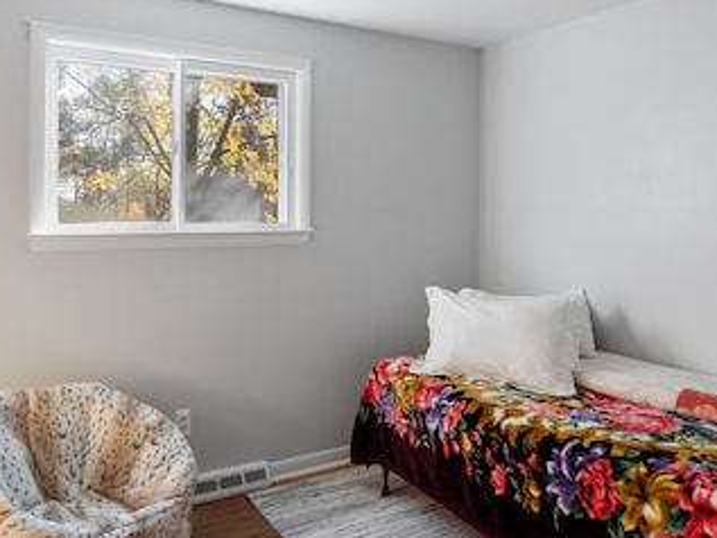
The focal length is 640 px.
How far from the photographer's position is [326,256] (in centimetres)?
344

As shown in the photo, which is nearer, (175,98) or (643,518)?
(643,518)

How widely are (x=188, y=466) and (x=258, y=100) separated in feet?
6.05

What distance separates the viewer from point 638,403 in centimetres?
257

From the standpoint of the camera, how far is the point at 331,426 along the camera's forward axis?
3517mm

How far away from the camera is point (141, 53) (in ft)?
9.63

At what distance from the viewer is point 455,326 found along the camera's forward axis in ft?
9.81

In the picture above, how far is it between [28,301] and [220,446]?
3.70 ft

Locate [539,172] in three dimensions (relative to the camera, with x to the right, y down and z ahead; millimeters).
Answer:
(1024, -547, 3570)

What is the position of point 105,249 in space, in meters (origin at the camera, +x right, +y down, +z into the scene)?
(-1.12, -0.09, 2.87)

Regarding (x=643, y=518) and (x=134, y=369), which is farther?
(x=134, y=369)

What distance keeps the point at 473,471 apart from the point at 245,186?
1.78m

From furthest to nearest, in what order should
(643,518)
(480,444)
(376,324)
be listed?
(376,324) → (480,444) → (643,518)

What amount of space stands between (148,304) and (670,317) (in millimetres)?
2417

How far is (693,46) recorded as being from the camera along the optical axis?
2.77 m

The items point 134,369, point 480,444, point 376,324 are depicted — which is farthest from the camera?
point 376,324

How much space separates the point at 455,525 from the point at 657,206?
172cm

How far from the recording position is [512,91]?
3703 millimetres

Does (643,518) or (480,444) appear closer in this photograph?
(643,518)

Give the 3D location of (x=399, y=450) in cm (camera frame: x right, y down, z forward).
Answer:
(19, 83, 296)

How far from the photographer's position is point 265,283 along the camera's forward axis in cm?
328

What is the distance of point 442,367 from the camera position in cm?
293

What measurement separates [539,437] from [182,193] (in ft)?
6.43
